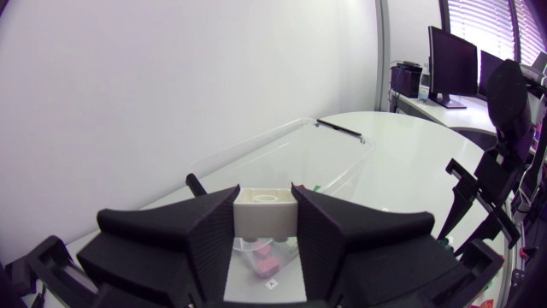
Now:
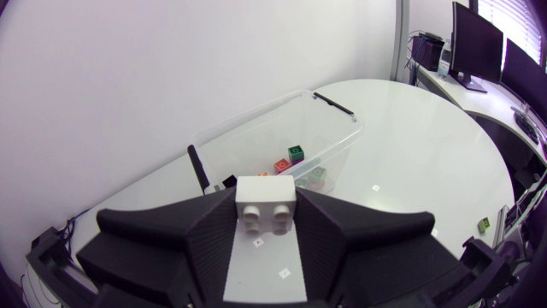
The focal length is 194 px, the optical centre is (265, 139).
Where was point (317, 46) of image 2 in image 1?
[305, 80]
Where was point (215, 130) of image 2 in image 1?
[216, 160]
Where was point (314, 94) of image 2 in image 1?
[316, 121]
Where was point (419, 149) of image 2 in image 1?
[416, 168]
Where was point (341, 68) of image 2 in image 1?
[327, 102]
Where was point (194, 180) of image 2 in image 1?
hidden
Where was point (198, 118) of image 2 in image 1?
[188, 153]
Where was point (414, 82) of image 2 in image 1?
[395, 112]
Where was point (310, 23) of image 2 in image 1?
[299, 57]
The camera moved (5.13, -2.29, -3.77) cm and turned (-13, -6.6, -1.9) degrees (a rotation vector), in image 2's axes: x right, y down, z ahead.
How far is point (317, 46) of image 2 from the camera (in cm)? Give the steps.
In image 1: (305, 80)
Lens distortion: too large to triangulate
Depth ≈ 71.9 cm
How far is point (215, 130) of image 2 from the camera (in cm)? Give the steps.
In image 1: (216, 160)
Lens distortion: small
Without the rotation = (216, 160) rotated by (13, 6.6, 1.9) degrees = (239, 115)
Disparity in x = 239 − 215 = 24 px
Pixels from centre = 239 − 265 = -26 px
Depth = (focal length × move right − pixels from centre × move ahead) / disparity = (194 × 5.13 − (-26) × (-3.77)) / 24 = (995.22 − 98.02) / 24 = 897.2 / 24 = 37.4 cm
